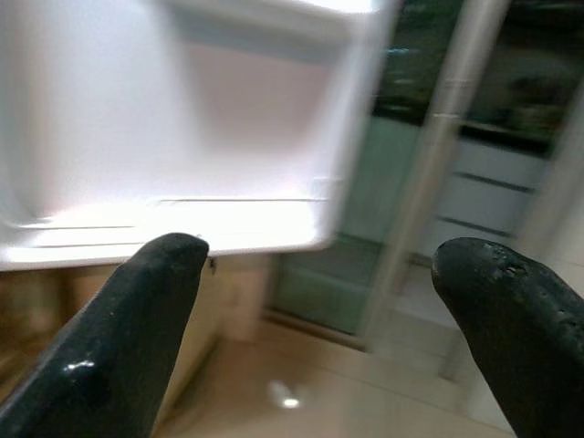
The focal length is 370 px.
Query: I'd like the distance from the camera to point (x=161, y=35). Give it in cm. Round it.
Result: Approximately 30 cm.
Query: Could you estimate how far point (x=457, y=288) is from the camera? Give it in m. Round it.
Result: 0.09 m, roughly.
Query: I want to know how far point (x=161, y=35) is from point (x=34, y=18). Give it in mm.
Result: ~87 mm
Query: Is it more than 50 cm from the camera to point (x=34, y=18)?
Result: nope
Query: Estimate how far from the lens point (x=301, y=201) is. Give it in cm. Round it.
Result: Somewhere near 40 cm.
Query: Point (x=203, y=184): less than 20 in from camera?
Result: yep
